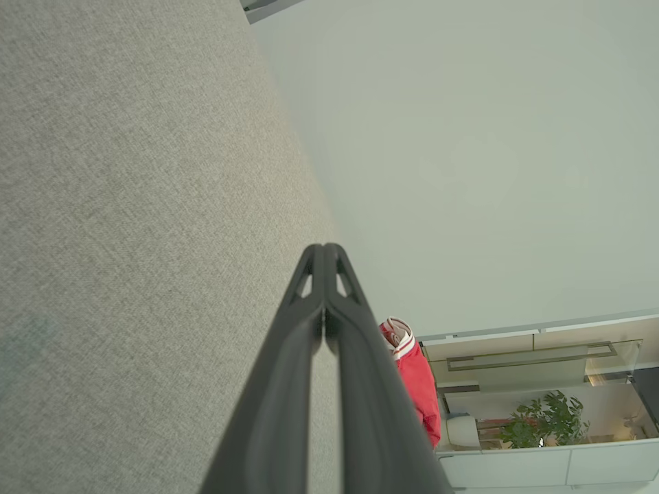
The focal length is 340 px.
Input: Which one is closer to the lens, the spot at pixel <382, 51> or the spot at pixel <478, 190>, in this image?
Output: spot at pixel <382, 51>
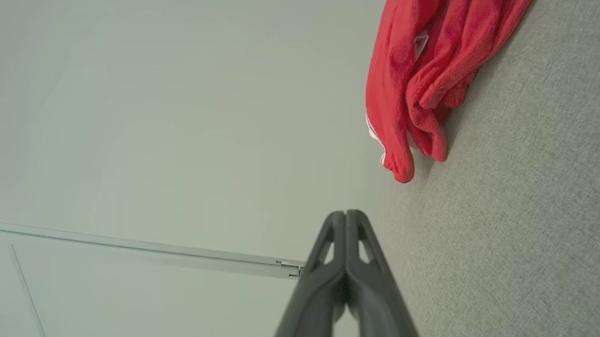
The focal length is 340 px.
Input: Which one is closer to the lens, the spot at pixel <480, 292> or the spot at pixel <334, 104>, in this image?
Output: spot at pixel <480, 292>
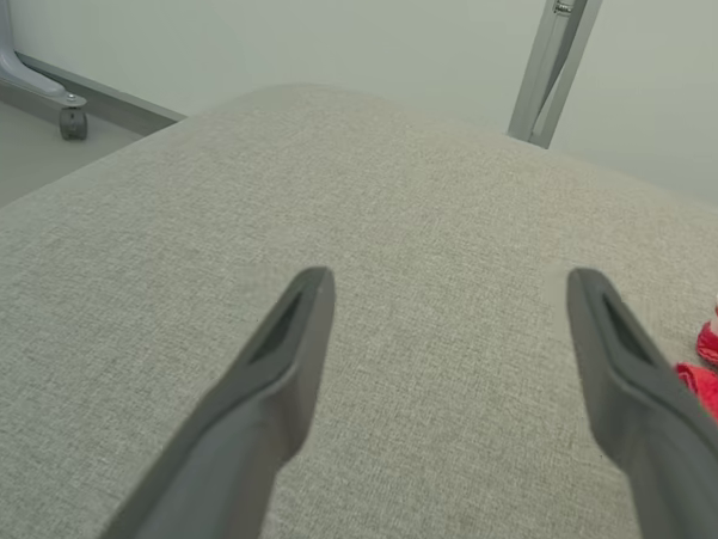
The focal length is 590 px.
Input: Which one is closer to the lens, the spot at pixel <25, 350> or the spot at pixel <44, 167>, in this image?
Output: spot at pixel <25, 350>
